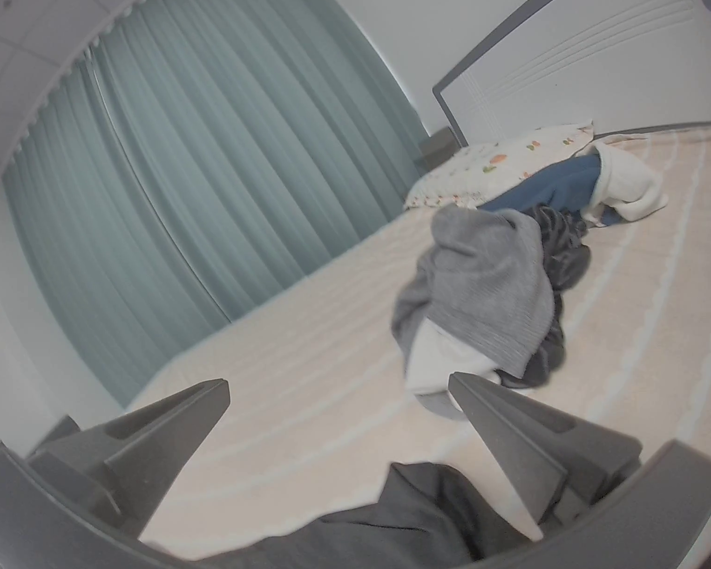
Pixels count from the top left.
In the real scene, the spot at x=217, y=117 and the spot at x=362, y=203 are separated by 1027 millimetres, point to point.
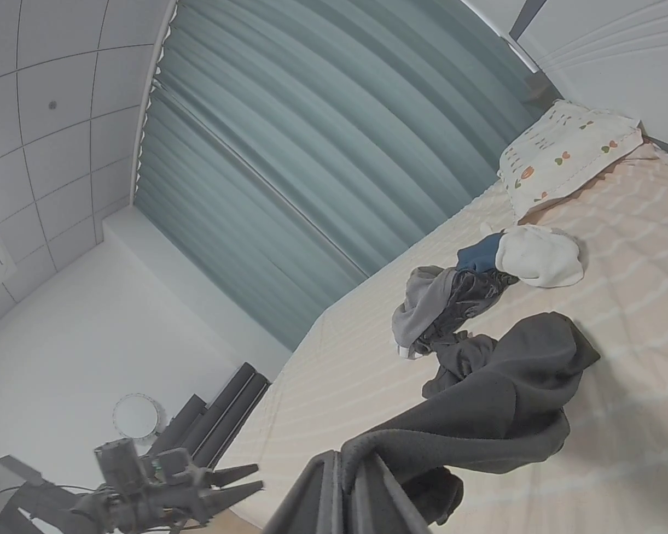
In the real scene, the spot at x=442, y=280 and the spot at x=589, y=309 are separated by 335 millimetres, point to point.
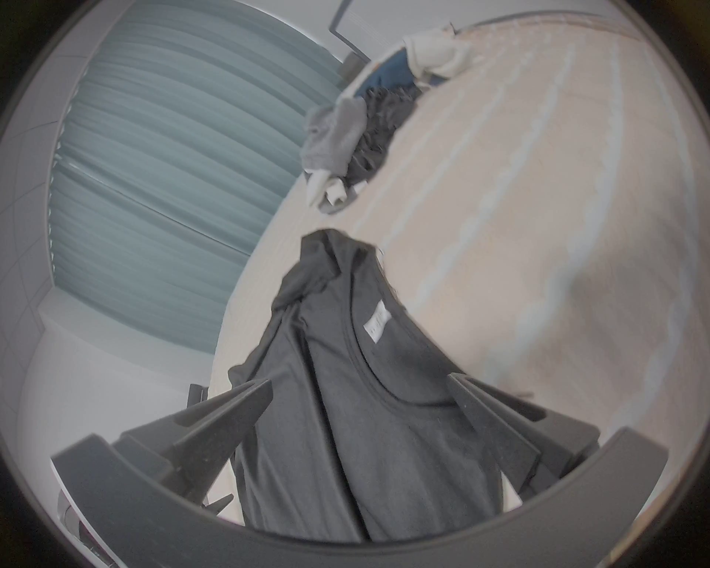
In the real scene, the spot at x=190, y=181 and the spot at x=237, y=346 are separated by 1389 millimetres, point to point.
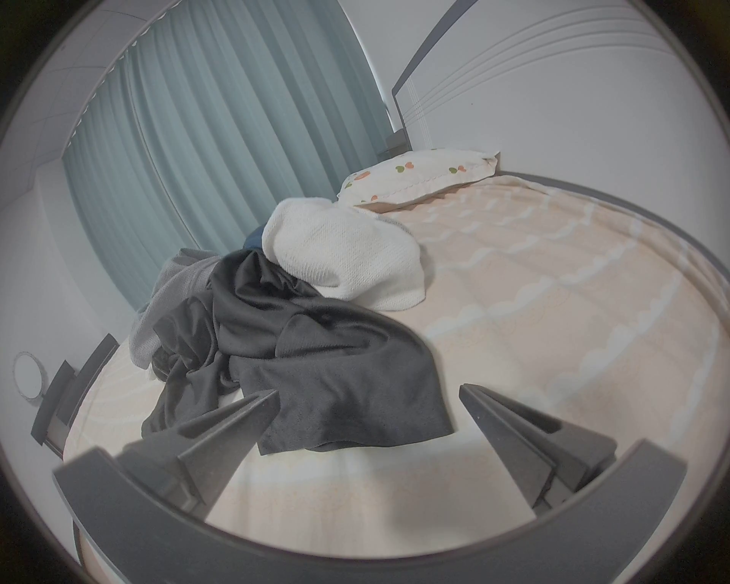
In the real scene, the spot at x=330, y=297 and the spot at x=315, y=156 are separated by 1334 millimetres, point to point.
